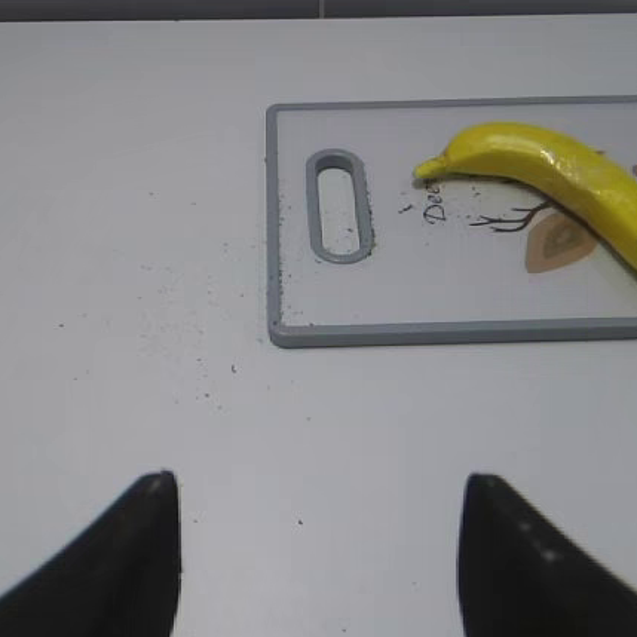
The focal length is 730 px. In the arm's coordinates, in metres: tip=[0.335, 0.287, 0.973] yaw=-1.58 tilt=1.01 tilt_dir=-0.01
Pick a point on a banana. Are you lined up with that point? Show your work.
Banana: at (579, 186)
Where the gripper would land if lowered vertically: below the image
Error right in the image ≈ 0.162 m
Error up in the image ≈ 0.302 m
Image right, in the arm's axes = (cos(yaw), sin(yaw)) = (cos(-1.58), sin(-1.58)) = (-0.009, -1.000)
Image up, in the arm's axes = (-sin(yaw), cos(yaw)) = (1.000, -0.009)
Move = error right × image right + error up × image up = 0.162 × (-0.009, -1.000) + 0.302 × (1.000, -0.009) = (0.301, -0.165) m
Goal = tip + move = (0.335, 0.287) + (0.301, -0.165) = (0.636, 0.122) m
Length of the move = √(0.301² + (-0.165)²) = 0.343 m
Lined up (within 0.02 m)? 0.343 ≥ 0.02, so no
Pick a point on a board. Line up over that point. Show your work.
Board: at (466, 333)
Where the gripper would land if lowered vertically: below the image
Error right in the image ≈ 0.086 m
Error up in the image ≈ 0.207 m
Image right, in the arm's axes = (cos(yaw), sin(yaw)) = (cos(-1.58), sin(-1.58)) = (-0.009, -1.000)
Image up, in the arm's axes = (-sin(yaw), cos(yaw)) = (1.000, -0.009)
Move = error right × image right + error up × image up = 0.086 × (-0.009, -1.000) + 0.207 × (1.000, -0.009) = (0.206, -0.088) m
Goal = tip + move = (0.335, 0.287) + (0.206, -0.088) = (0.541, 0.199) m
Length of the move = √(0.206² + (-0.088)²) = 0.224 m
Lined up before the move (within 0.02 m)? 0.224 ≥ 0.02, so no
